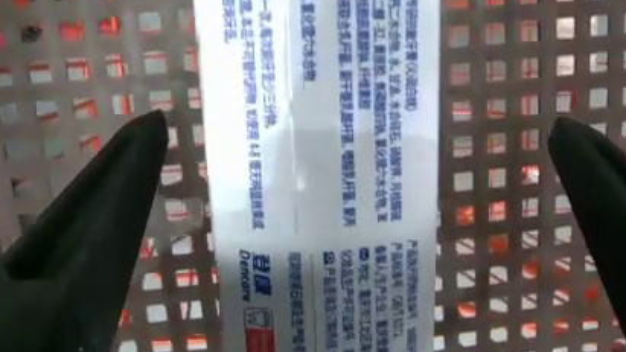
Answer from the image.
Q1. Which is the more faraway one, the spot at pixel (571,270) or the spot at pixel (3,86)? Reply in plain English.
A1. The spot at pixel (571,270) is the farther one.

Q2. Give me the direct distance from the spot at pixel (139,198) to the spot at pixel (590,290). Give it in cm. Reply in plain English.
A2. Straight line: 15.4 cm.

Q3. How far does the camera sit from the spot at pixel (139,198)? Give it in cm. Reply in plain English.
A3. Estimated at 11.2 cm.

